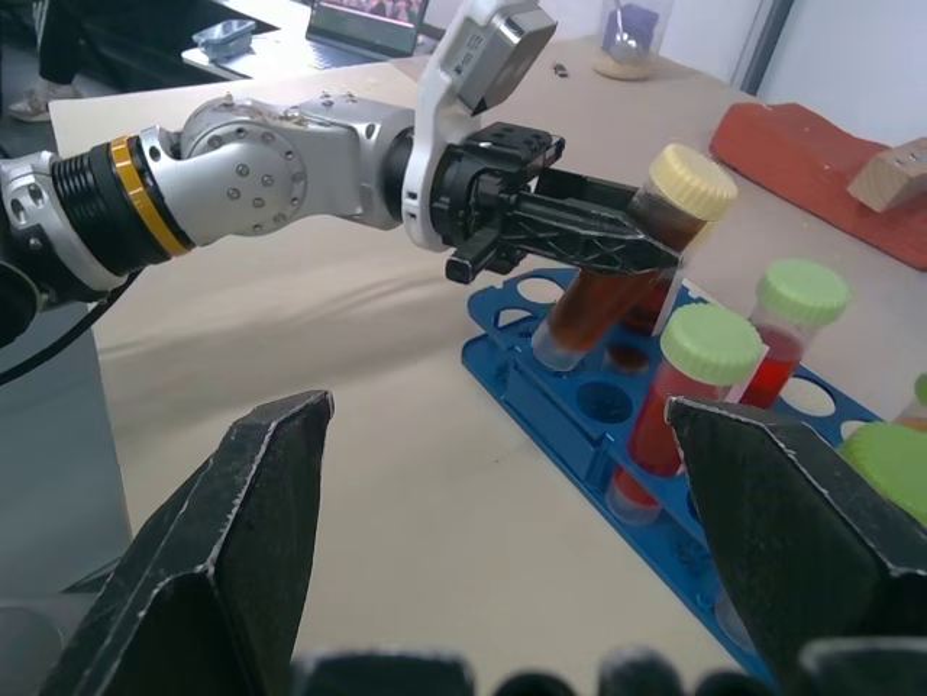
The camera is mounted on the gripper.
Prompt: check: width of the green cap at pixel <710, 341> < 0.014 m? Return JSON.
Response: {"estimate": false}

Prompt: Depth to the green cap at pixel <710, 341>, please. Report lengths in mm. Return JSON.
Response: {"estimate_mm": 202}

